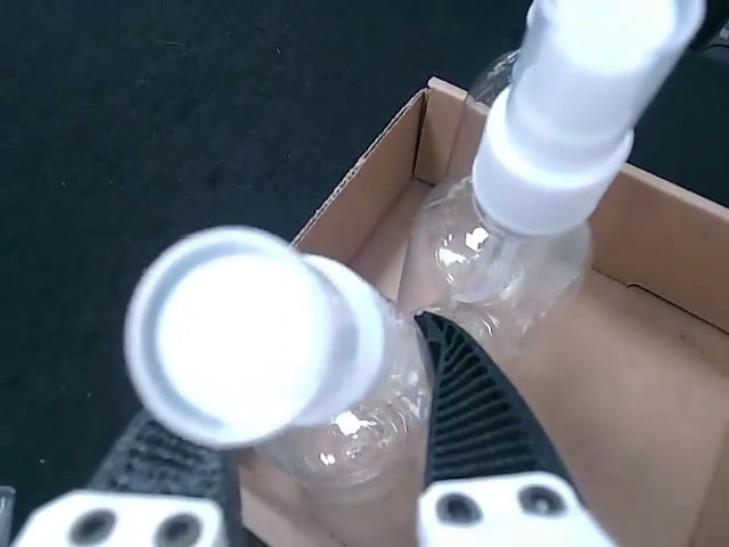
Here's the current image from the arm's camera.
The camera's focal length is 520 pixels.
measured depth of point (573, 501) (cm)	8
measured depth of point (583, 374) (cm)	19
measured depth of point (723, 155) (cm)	22
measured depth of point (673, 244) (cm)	17
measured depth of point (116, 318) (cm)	19
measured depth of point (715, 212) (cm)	16
